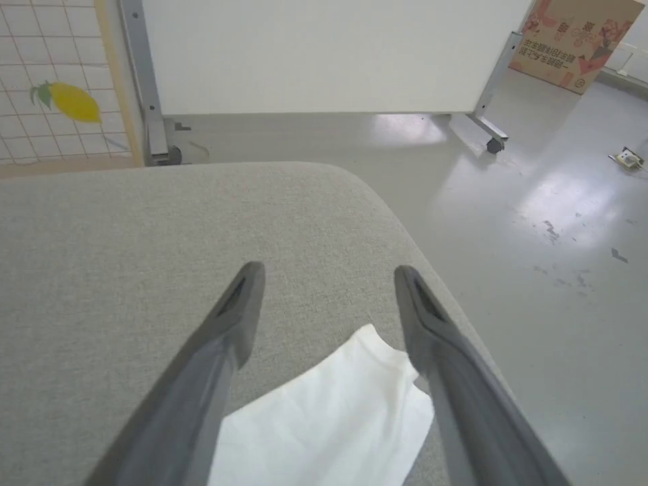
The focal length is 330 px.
The camera sees point (586,246) at a depth of 41.9 inches.
Seen from the camera, of point (634,131) and point (443,272) the further one is point (634,131).
Measured in 3D, the distance from point (443,272) to point (270,366) is 29.8 inches.
From the lens, point (270,366) is about 8.9 inches away.
From the camera's viewpoint, the closer of point (349,395) and point (483,184) is point (349,395).
From the lens, point (71,220) is about 10.5 inches away.
